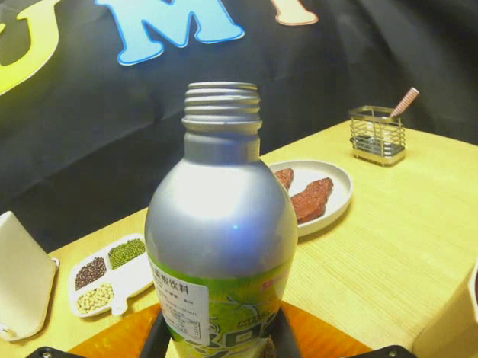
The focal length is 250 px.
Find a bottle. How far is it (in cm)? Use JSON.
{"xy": [220, 228], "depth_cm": 7.7}
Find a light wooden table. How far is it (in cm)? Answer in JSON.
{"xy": [412, 245], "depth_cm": 20.5}
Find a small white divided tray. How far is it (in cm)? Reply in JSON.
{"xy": [110, 277], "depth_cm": 30.5}
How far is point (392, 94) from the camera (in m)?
0.718
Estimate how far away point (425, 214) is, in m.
0.231
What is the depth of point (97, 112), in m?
0.446
